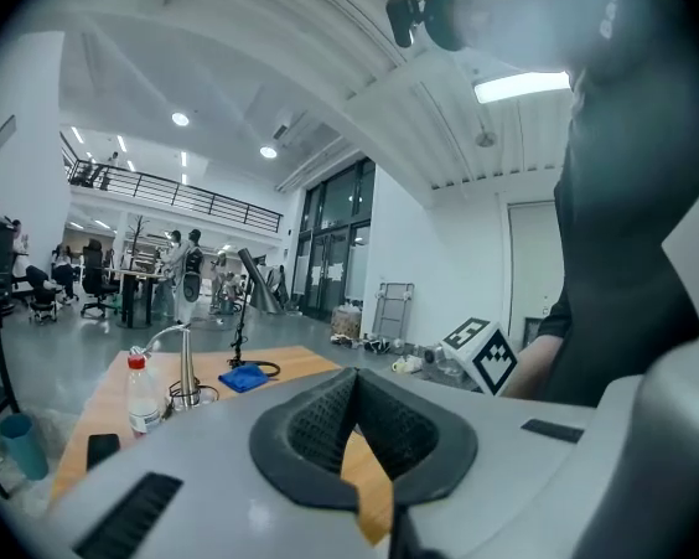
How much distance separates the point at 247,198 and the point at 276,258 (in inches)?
78.99

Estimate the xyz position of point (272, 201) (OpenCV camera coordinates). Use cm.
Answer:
(-241.3, -242.7, 535.2)

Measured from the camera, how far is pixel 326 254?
15.311ft

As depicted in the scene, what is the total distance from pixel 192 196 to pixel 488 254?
669.5cm

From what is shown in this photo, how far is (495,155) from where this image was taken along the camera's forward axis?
1.699 metres

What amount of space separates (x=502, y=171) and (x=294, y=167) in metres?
5.128

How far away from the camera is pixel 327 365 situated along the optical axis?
950mm

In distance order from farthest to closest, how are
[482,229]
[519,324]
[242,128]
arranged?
[242,128], [482,229], [519,324]

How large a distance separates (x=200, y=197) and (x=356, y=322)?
206.27 inches

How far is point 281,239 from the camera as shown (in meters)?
5.543

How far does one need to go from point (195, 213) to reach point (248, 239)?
1.657 metres

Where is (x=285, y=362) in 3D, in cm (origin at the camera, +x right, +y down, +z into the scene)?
(-32.7, 42.5, 88.7)

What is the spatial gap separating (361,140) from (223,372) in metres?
2.175

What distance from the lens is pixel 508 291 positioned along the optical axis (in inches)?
79.20

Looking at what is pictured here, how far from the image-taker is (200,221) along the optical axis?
4.191 m

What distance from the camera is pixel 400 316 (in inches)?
117.85

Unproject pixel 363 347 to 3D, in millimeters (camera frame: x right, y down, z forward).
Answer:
(237, 1152, 3037)

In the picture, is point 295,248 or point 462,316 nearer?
point 462,316

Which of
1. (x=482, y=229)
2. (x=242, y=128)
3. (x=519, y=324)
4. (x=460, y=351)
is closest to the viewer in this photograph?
(x=460, y=351)

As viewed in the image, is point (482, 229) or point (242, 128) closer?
point (482, 229)

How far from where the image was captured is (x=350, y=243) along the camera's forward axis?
4.213m

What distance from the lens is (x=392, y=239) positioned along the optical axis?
3.313 meters

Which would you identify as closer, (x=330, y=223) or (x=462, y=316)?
(x=462, y=316)
